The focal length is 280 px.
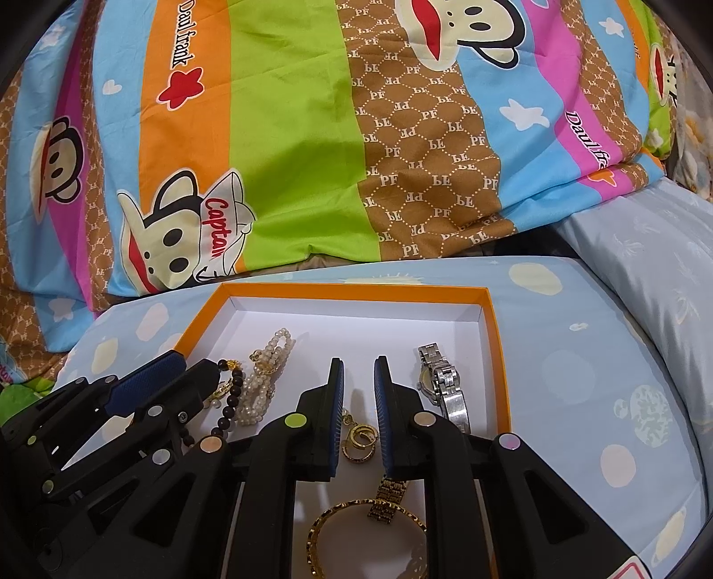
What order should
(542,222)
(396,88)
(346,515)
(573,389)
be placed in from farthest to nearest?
(396,88)
(542,222)
(573,389)
(346,515)

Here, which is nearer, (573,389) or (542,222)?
(573,389)

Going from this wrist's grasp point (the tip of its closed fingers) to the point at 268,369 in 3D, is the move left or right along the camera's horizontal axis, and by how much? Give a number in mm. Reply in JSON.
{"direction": "left", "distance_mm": 59}

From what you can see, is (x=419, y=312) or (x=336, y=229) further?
(x=336, y=229)

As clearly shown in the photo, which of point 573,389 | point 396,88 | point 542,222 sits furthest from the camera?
point 396,88

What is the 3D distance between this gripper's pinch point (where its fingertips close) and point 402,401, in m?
0.042

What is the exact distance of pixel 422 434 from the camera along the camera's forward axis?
0.072m

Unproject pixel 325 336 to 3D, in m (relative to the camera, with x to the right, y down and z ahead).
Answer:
(-0.023, 0.026, 0.195)

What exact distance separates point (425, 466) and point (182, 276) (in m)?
0.332

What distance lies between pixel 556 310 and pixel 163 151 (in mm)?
444

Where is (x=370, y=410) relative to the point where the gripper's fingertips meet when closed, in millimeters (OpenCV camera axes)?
(6, 27, 19)

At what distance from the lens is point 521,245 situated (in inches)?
10.34

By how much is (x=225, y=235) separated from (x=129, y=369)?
0.623ft

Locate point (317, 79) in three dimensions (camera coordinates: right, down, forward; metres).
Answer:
(-0.045, -0.245, 0.233)

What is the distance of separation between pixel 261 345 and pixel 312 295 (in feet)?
0.176

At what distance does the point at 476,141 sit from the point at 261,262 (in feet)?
0.888

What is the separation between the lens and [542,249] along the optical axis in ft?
0.844

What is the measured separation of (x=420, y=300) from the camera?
0.185 metres

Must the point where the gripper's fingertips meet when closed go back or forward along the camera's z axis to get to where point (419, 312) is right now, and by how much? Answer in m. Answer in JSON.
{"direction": "forward", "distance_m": 0.060}

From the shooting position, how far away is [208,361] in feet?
0.400

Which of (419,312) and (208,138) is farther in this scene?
(208,138)

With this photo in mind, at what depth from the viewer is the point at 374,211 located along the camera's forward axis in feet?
0.849

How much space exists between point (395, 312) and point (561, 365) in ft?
0.407

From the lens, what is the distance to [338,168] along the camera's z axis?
0.878 ft

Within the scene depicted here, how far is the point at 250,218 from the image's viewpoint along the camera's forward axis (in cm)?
29.3

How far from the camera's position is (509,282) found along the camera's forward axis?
0.689ft

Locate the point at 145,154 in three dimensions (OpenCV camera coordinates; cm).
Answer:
(-26.8, -18.3, 23.2)
